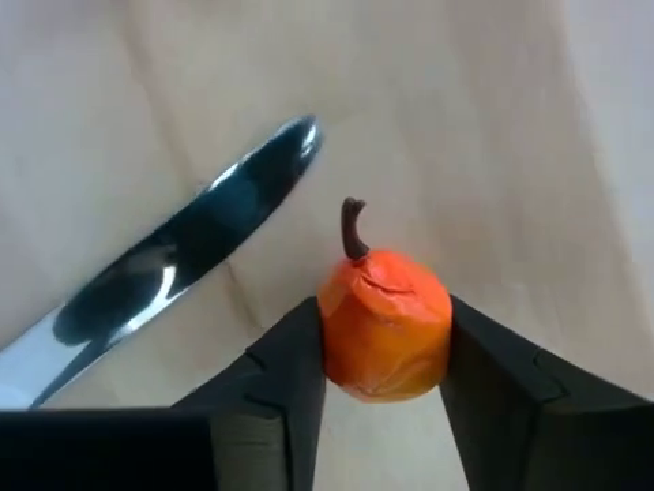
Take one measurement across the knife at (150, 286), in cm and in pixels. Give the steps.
Real span ≈ 1.5 cm
Endpoints: (124, 254), (166, 306)
Apparent span = √((166 − 124)² + (306 − 254)²) = 67 px
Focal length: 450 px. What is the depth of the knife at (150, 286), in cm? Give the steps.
Depth = focal length × real span / apparent span = 450 × 1.5 / 67 = 10.1 cm
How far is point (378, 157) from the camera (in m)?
0.106
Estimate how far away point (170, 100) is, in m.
0.100
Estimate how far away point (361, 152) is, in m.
0.105
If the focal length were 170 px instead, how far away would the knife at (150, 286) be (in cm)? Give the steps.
Depth = focal length × real span / apparent span = 170 × 1.5 / 67 = 3.8 cm
